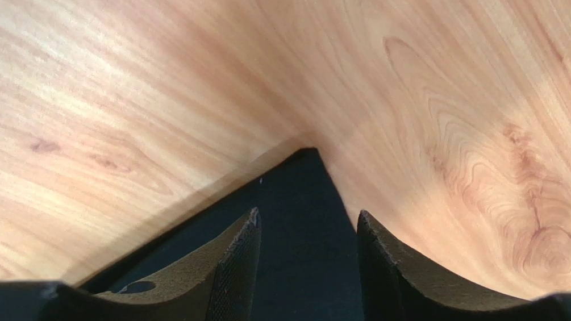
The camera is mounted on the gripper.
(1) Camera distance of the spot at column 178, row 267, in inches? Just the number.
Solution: 3.6
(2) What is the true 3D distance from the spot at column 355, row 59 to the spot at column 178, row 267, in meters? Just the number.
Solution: 0.107
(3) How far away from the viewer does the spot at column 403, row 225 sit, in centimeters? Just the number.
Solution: 19.7
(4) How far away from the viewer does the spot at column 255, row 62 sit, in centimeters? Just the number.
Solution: 14.5
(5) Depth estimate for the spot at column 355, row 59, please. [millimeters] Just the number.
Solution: 152
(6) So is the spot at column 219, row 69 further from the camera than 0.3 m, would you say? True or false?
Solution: False
